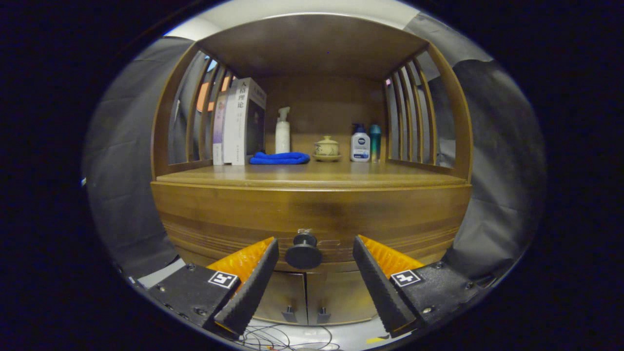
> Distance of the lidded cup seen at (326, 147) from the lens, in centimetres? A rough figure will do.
43 centimetres.
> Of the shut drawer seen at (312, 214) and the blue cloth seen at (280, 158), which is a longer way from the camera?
The blue cloth.
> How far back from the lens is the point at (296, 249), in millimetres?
130 millimetres.
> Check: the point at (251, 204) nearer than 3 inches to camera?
No.
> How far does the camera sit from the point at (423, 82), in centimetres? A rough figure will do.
23 centimetres.
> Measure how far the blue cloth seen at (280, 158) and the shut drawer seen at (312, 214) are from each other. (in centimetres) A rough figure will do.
24 centimetres.
